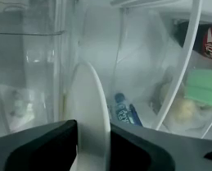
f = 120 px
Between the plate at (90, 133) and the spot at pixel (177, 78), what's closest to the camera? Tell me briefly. the plate at (90, 133)
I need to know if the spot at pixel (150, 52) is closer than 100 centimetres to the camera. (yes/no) Yes.
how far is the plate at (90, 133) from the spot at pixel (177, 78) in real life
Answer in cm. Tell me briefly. approx 14.6 centimetres
